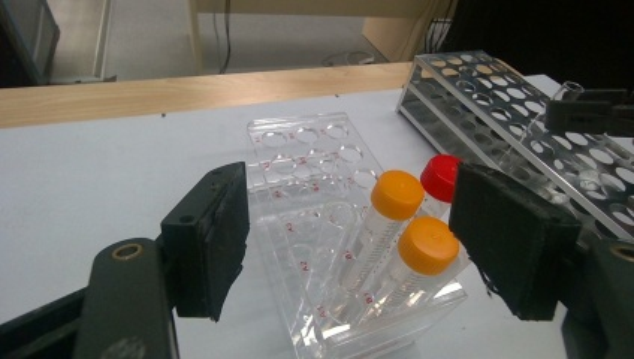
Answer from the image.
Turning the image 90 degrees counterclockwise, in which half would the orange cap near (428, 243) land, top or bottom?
top
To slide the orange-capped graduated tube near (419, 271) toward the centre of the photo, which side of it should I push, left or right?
right
